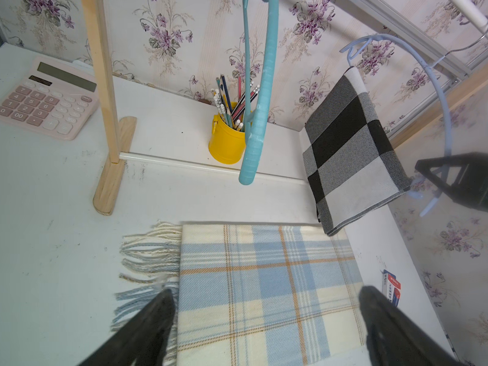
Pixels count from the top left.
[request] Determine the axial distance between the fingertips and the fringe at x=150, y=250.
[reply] 0.211 m
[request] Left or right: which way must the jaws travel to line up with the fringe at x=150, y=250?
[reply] left
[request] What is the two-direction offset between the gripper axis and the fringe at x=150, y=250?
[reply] left: 0.212 m; down: 0.181 m
